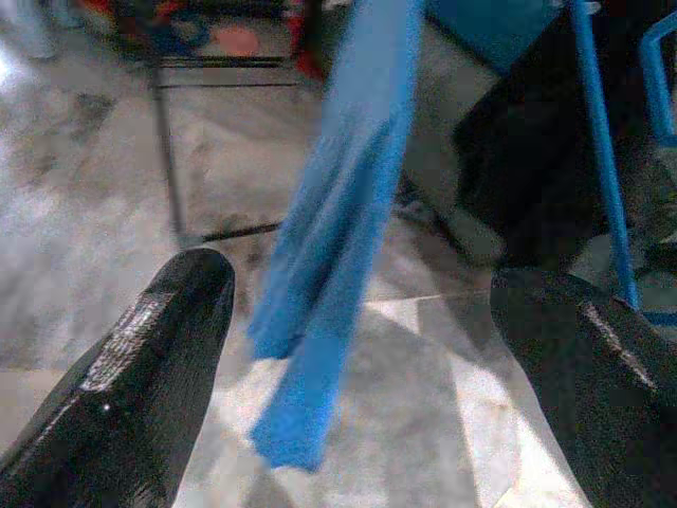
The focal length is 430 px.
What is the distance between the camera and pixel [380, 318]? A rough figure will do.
38 in.
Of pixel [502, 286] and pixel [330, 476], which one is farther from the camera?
Pixel [330, 476].
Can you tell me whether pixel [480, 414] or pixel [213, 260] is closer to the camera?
Pixel [213, 260].
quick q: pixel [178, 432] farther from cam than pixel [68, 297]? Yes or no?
No.
